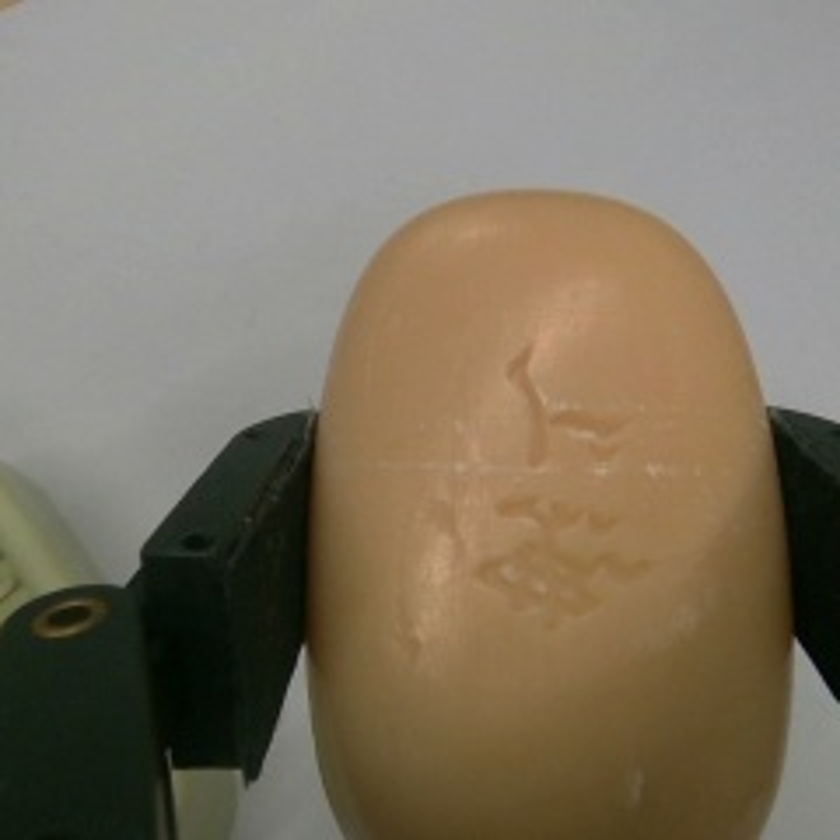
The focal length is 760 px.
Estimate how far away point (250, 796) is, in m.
0.165
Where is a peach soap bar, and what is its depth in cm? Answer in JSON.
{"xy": [551, 603], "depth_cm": 7.4}
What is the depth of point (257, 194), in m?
0.251
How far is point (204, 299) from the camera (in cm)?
23.0
